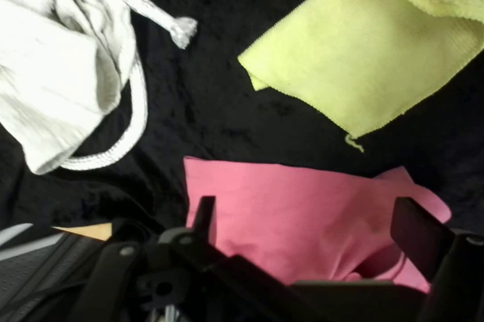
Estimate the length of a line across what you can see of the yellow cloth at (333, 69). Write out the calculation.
Real span ~ 14.4 cm
Opposite edges: (245, 69), (460, 69)
Span in pixels = 460 - 245 = 215 px
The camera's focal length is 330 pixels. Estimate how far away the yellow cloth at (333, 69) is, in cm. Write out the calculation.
Depth = focal length * real span / span in pixels = 330 * 14.4 / 215 = 22.1 cm
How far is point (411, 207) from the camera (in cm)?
14.4
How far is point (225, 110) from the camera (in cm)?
29.4
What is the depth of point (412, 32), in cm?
20.2
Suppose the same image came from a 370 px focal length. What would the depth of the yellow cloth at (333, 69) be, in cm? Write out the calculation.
Depth = focal length * real span / span in pixels = 370 * 14.4 / 215 = 24.8 cm
